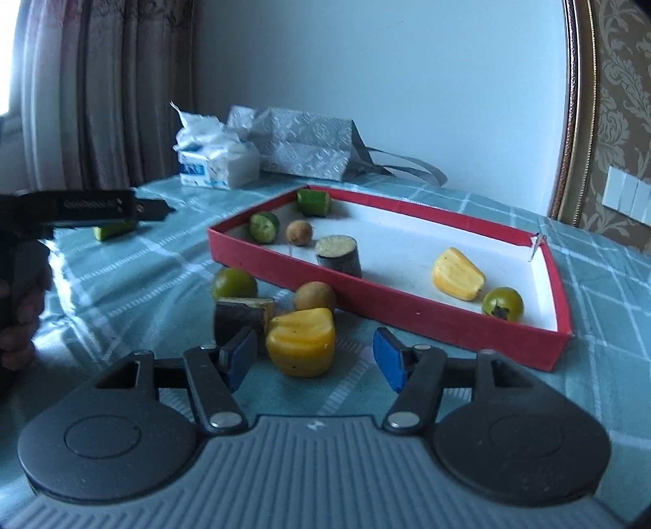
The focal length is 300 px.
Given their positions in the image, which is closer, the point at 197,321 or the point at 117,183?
the point at 197,321

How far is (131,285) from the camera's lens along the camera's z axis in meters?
0.246

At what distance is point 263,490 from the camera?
0.125 feet

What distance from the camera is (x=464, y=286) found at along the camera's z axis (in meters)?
0.233

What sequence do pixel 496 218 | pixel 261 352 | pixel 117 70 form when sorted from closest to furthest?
pixel 261 352 < pixel 496 218 < pixel 117 70

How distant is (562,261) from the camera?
308mm

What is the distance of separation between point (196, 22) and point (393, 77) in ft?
2.855

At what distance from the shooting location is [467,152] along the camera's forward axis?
65.1 centimetres

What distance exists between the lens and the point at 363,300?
212mm

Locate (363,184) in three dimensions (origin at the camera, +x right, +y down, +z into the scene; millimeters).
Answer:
(90, -134, 535)

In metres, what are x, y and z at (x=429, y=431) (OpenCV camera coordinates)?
(0.024, 0.036, 0.053)

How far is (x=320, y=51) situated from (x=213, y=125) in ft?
1.598

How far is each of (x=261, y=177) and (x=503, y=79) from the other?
0.615 m

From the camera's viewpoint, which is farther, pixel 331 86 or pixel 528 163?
pixel 331 86

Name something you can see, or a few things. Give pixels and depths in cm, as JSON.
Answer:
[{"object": "green tomato", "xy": [502, 303], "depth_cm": 18.7}, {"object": "brown longan", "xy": [315, 296], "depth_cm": 20.4}, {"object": "red tray", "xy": [378, 313], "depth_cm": 21.1}]

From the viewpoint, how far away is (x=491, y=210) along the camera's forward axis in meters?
0.465

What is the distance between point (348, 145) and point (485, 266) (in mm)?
335

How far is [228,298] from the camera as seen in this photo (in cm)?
18.8
